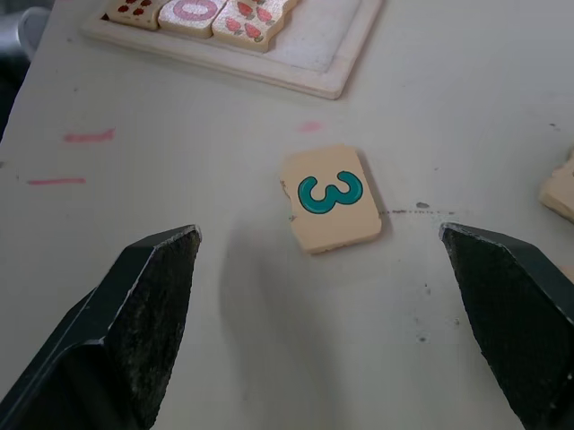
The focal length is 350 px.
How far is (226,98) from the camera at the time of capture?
0.14 meters

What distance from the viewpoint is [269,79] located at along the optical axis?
0.468 ft

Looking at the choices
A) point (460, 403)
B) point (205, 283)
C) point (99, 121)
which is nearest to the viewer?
point (460, 403)

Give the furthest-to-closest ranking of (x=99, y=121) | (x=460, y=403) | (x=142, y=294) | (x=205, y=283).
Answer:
(x=99, y=121), (x=205, y=283), (x=460, y=403), (x=142, y=294)

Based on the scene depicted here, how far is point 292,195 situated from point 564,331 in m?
0.08

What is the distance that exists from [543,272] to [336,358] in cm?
5.6

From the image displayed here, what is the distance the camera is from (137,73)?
5.94 inches

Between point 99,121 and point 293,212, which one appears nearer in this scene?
point 293,212

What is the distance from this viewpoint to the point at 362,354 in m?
0.10

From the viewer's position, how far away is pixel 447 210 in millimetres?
115

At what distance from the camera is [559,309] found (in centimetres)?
5.9

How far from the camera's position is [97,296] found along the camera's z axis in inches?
2.40

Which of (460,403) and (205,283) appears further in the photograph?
(205,283)

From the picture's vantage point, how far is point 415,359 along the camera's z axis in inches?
3.79

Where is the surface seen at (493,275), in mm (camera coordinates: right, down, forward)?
(46, 14, 77)

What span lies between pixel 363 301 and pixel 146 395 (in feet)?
0.21

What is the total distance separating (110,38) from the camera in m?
0.16

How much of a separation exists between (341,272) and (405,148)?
0.05 metres

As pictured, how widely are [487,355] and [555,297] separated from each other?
27mm

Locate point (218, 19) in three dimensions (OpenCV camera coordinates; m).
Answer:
(-0.030, -0.084, 0.152)

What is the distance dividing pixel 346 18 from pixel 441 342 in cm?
13.8

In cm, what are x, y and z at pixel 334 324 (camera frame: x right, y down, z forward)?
(1.4, 3.3, 10.2)

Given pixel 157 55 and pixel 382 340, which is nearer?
pixel 382 340
